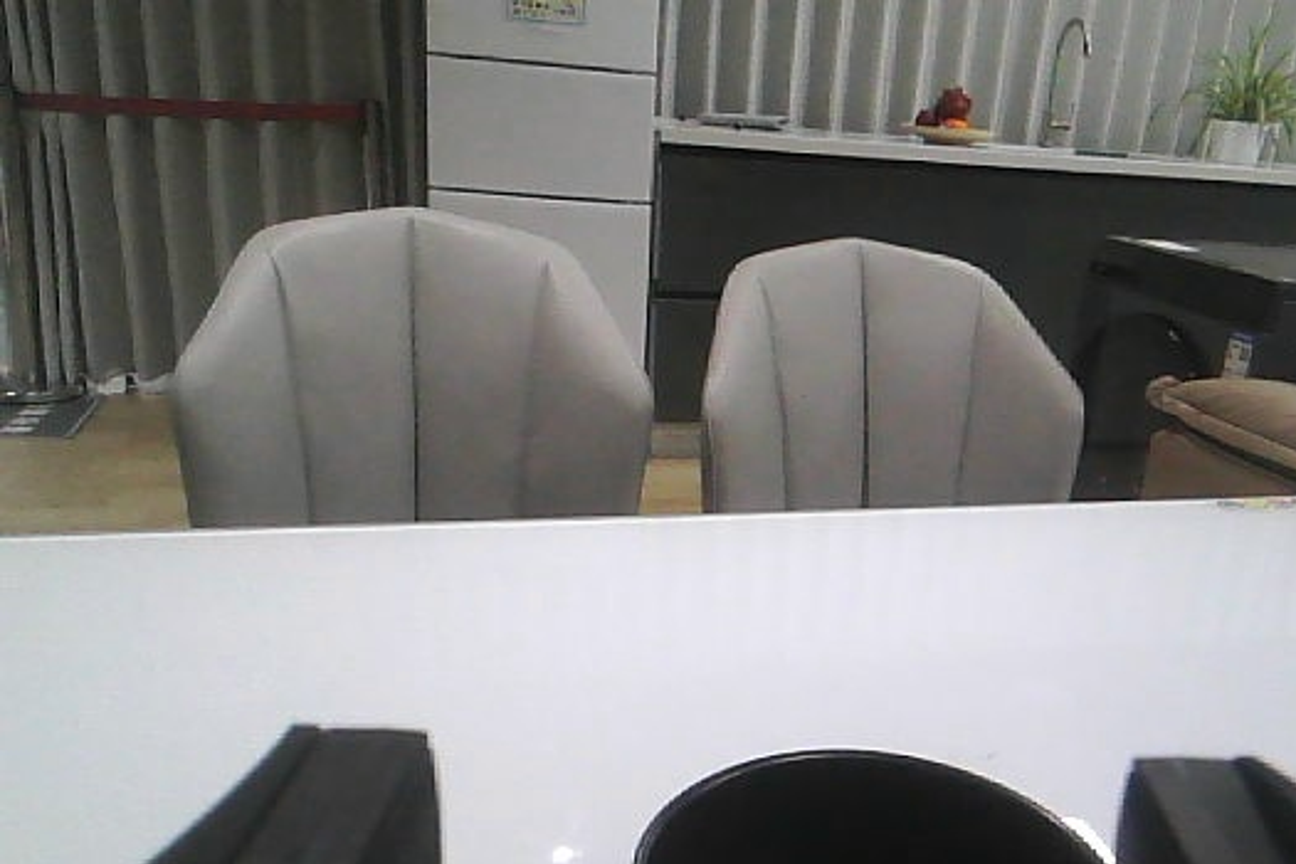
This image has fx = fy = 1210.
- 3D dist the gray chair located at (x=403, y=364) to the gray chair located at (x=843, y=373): 50 cm
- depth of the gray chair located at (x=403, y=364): 132 cm
